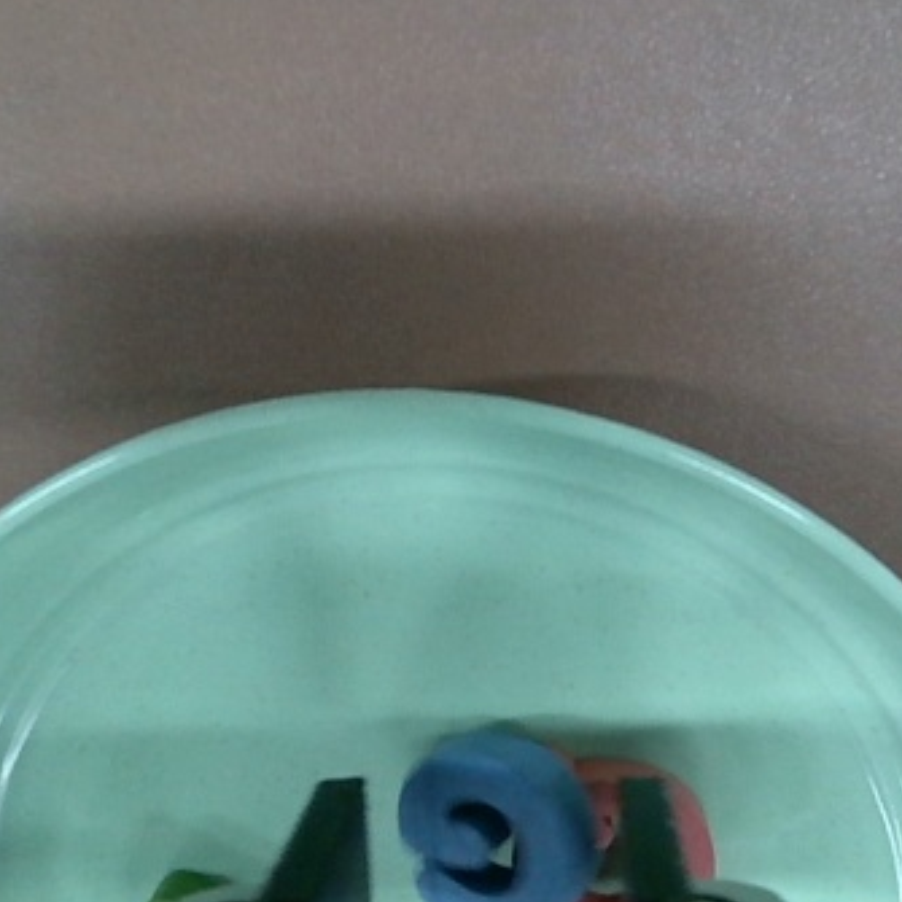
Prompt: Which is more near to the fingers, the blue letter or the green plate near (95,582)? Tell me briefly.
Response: Should be the blue letter.

